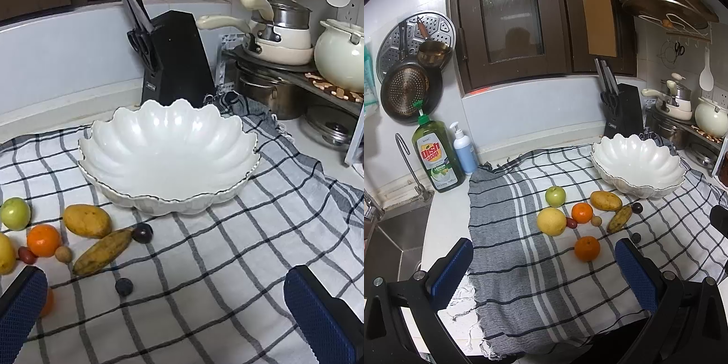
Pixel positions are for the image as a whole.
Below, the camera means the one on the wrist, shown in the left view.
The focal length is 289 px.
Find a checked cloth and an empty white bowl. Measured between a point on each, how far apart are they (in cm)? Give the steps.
Checked cloth: at (161, 329), depth ≈ 28.7 cm
Empty white bowl: at (168, 153), depth ≈ 52.9 cm
Gap in the image plane ≈ 21.4 cm
Depth gap = 52.9 - 28.7 = 24.2 cm
Straight-line distance = sqrt(gap in the image plane^2 + depth gap^2) = sqrt(21.4^2 + 24.2^2) = 32.3 cm
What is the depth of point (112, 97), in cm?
66.6
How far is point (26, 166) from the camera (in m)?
0.519
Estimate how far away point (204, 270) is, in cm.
34.6
